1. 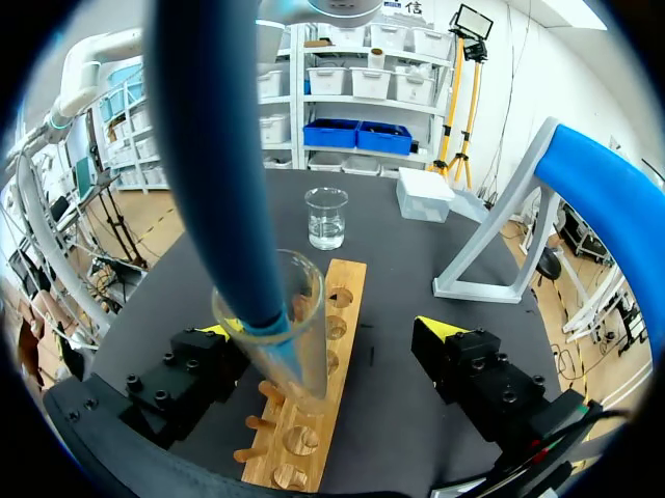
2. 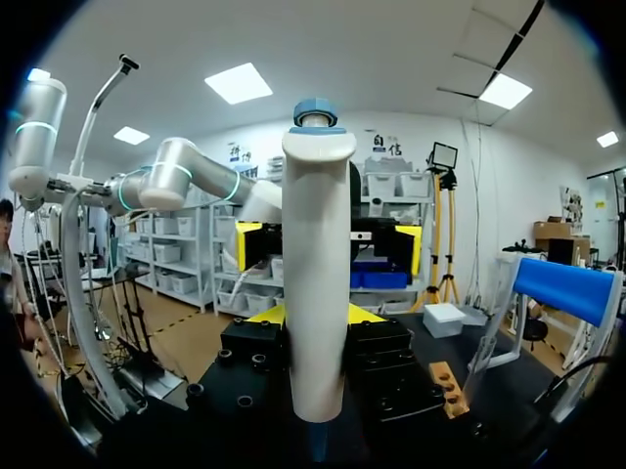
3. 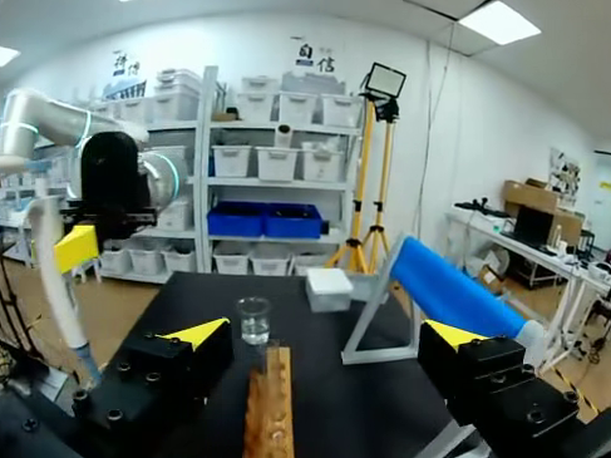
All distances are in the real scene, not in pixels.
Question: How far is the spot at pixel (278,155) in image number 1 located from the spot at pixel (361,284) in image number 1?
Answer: 215.6 centimetres

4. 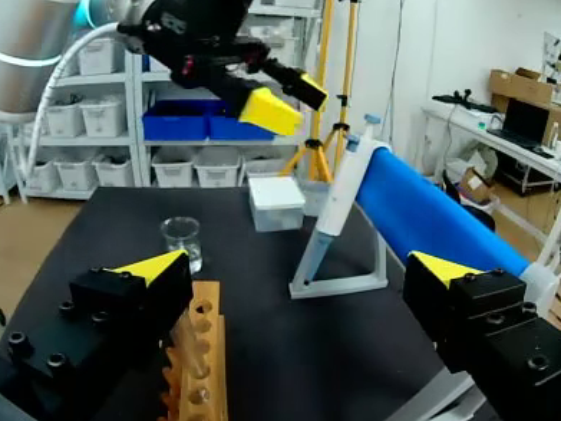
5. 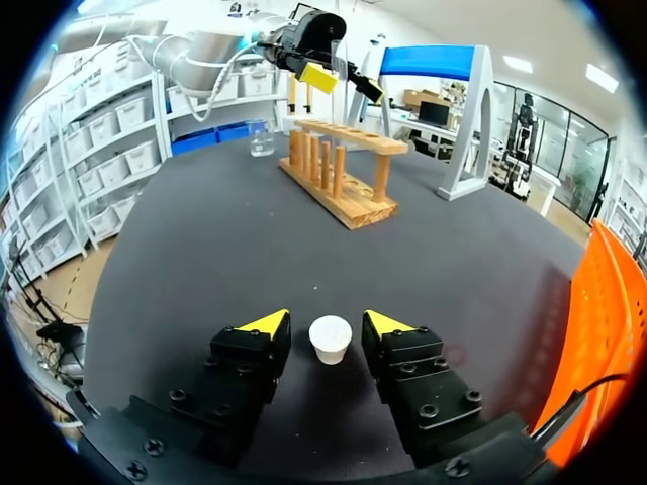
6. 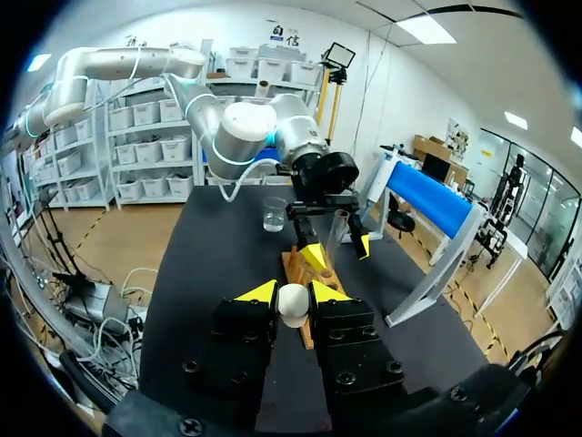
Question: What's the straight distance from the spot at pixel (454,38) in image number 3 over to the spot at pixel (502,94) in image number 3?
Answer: 106.9 centimetres

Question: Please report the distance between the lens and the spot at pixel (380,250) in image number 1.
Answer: 36.0 centimetres

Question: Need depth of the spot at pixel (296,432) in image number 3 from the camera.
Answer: 31.0 centimetres

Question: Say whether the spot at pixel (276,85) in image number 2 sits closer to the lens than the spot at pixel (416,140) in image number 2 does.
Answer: yep

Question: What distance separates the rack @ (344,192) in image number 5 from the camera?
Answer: 25.8 centimetres

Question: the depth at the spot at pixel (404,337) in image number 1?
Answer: 23.7 centimetres

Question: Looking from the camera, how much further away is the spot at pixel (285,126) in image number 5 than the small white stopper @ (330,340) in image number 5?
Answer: 54.7 centimetres

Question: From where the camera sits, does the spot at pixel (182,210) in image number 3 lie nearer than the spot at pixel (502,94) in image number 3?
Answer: yep

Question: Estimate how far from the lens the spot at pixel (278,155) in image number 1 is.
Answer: 204.6 centimetres

